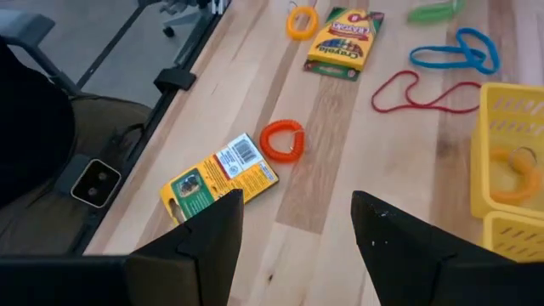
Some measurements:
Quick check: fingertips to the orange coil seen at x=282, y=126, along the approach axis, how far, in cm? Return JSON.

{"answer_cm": 21}

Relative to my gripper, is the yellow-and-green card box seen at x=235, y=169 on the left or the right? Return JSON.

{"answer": "left"}

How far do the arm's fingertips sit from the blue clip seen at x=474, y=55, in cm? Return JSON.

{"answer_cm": 33}

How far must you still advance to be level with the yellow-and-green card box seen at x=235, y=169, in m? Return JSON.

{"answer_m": 0.17}

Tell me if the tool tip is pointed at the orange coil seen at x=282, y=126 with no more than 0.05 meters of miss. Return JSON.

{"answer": true}

